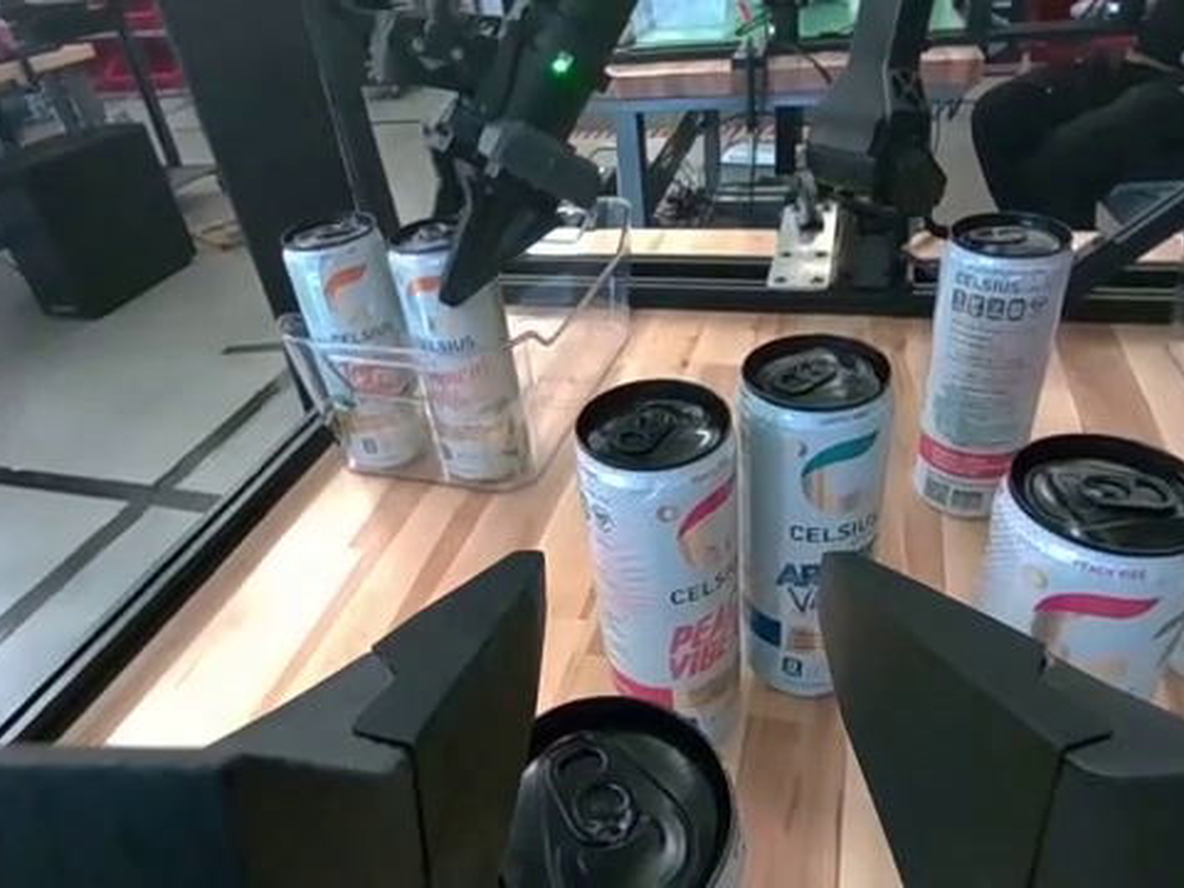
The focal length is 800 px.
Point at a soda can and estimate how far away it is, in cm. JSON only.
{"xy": [1007, 255], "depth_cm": 36.1}
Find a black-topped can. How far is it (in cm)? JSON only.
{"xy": [1106, 521], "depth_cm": 21.7}
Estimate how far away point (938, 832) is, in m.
0.076
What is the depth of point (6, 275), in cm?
357.5
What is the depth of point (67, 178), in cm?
295.8
